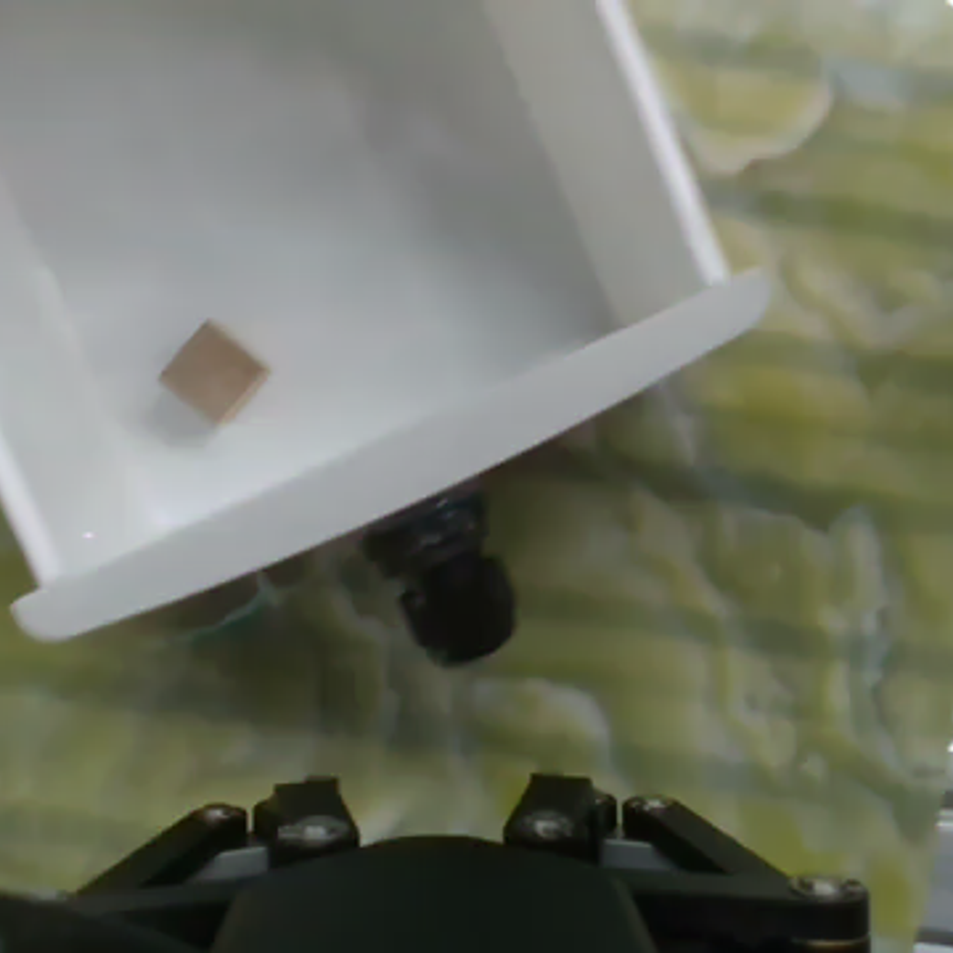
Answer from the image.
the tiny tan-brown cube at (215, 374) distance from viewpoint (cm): 32
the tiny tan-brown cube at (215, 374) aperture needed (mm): 21
